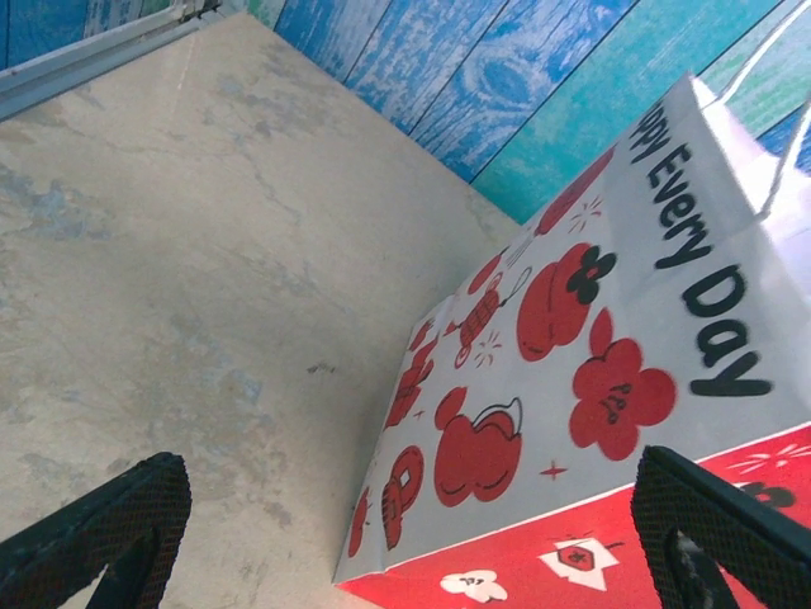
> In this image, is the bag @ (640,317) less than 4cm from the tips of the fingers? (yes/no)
No
